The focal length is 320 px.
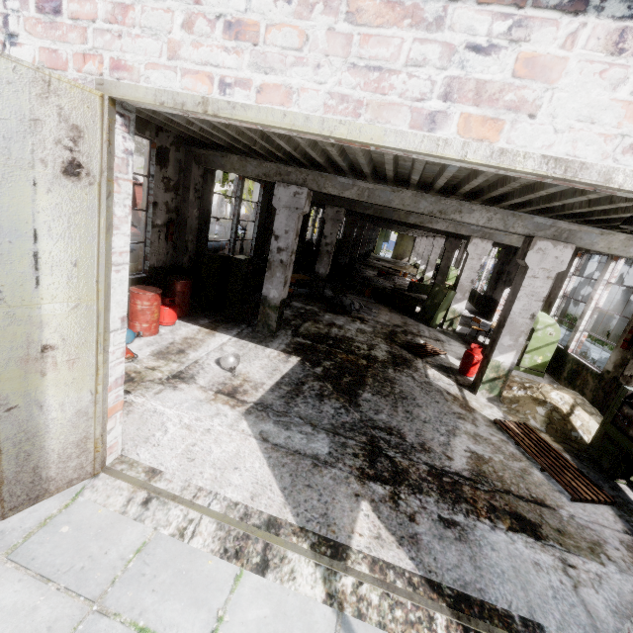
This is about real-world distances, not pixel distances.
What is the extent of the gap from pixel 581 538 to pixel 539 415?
3341mm

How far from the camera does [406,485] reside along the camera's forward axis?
4.54m

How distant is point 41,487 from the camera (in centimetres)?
316

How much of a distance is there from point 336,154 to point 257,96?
4035mm

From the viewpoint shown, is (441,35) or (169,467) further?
(169,467)

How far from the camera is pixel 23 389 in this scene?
276cm

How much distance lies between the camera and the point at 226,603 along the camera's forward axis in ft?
9.32

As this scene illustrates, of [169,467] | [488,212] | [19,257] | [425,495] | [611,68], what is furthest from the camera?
[488,212]

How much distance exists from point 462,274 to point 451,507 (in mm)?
10416

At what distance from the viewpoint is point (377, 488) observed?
14.4 ft

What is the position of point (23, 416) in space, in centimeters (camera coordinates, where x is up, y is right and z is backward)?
(-90, -262, -283)

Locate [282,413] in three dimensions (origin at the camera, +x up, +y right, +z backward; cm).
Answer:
(-169, -59, -550)

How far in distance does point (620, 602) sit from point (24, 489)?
6436 millimetres

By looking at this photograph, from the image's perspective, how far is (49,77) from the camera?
225 cm

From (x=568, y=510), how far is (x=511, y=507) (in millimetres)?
1002

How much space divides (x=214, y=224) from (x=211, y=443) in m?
38.4

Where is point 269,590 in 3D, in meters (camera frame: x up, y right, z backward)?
(-2.61, -0.45, -3.01)

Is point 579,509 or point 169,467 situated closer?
point 169,467

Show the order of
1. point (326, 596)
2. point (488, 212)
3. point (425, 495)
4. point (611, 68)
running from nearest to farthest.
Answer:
point (611, 68) → point (326, 596) → point (425, 495) → point (488, 212)

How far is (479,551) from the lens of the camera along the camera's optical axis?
12.4 ft

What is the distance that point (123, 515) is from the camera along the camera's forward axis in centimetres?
338

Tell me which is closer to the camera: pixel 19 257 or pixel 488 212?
pixel 19 257

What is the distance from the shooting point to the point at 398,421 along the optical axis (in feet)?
19.9
